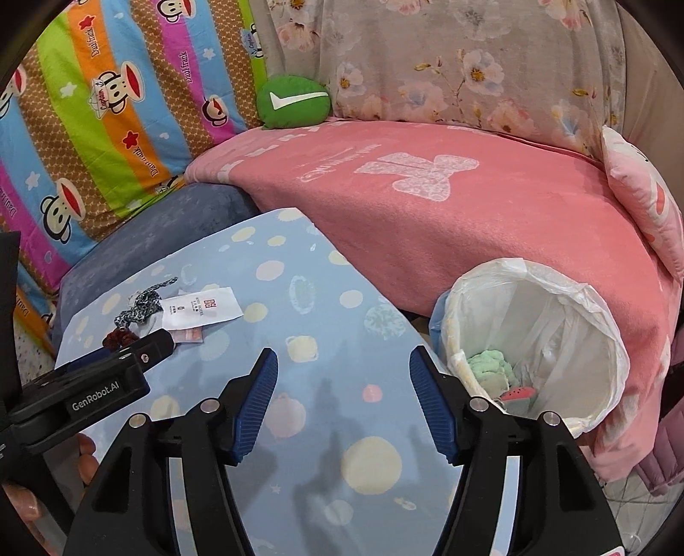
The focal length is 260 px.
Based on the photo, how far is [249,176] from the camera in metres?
0.664

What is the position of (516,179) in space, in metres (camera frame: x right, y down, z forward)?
(0.375, -0.236, 0.453)

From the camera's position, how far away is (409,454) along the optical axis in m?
0.191

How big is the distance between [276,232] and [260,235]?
0.108 ft

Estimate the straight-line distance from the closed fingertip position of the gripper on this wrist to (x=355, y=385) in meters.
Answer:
0.132

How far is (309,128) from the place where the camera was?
0.944 meters

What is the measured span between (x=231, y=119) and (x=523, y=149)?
3.775 ft

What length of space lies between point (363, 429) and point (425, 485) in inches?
3.06

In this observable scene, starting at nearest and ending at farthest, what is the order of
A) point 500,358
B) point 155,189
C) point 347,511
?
point 347,511 → point 500,358 → point 155,189

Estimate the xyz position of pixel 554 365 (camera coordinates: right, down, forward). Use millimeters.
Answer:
(332, 123, 308)

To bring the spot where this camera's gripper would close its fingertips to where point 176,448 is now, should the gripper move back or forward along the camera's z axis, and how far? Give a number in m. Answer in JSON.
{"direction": "back", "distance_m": 0.069}

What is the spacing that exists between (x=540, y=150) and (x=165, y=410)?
3.565 feet

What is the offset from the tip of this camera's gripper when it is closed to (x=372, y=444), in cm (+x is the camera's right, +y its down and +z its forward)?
(2.4, 10.1, 7.3)

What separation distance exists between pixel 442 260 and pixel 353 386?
269mm

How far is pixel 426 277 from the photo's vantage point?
1.473 ft

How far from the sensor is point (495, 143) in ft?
2.077

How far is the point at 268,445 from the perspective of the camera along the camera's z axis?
0.209 meters

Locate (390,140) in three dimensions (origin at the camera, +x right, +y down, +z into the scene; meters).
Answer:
(0.139, -0.443, 0.701)

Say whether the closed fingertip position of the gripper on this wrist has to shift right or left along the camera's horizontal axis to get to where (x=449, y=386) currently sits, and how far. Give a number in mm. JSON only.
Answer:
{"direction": "right", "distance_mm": 38}

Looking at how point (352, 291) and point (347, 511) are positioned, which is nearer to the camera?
point (347, 511)

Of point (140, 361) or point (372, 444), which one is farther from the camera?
point (372, 444)

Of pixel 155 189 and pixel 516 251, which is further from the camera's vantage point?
pixel 155 189

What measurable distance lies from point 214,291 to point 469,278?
348mm

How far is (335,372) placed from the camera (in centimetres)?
26.0

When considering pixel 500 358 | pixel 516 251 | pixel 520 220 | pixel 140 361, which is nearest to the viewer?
pixel 140 361

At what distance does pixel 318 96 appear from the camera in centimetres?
100.8

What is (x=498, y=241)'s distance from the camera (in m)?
0.335
